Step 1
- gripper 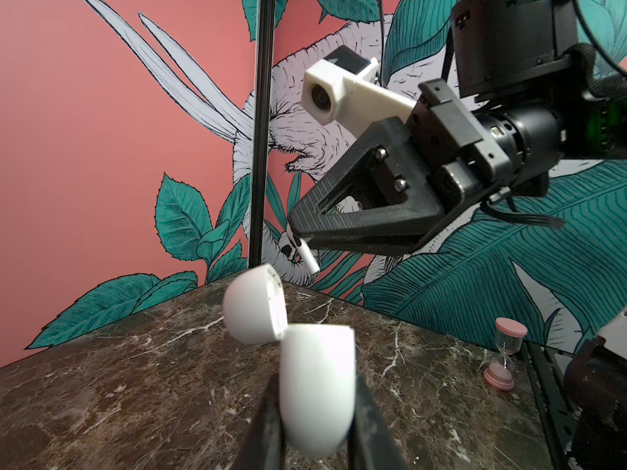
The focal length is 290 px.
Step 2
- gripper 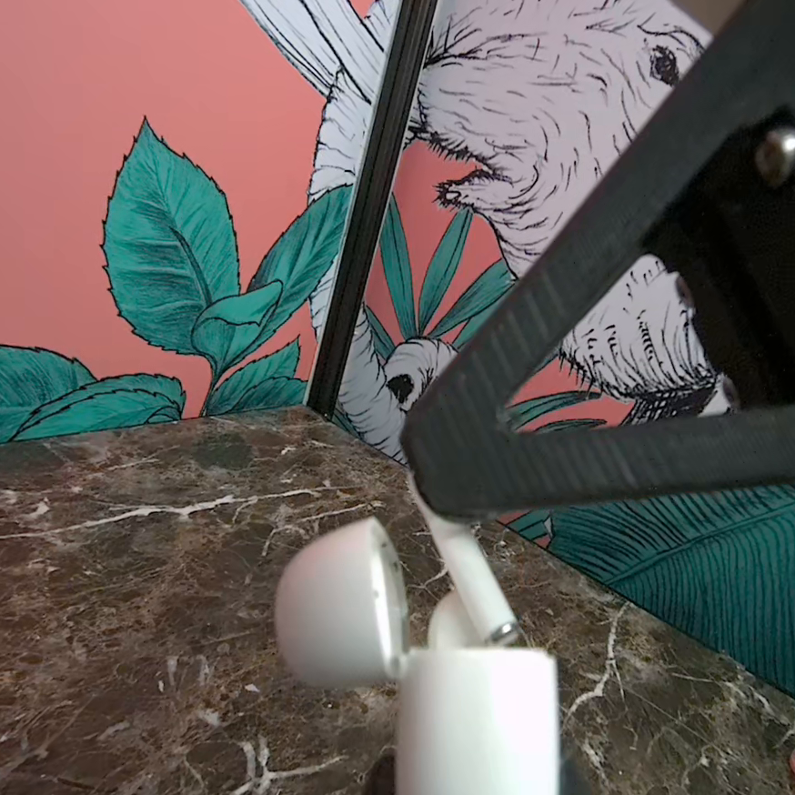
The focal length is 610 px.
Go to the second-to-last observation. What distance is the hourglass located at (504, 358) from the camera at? 19.0 inches
